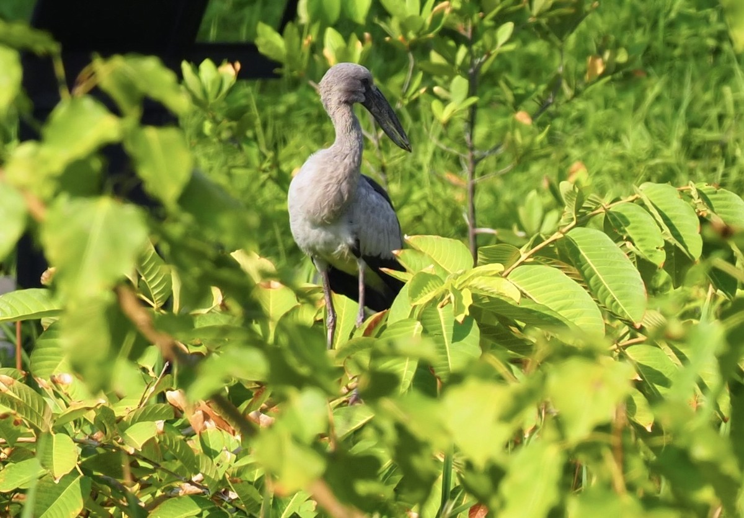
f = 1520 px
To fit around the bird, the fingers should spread 0.7 ft.
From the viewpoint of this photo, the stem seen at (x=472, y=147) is 10.8 ft away.
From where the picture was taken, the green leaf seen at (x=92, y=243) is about 5.0 ft away.
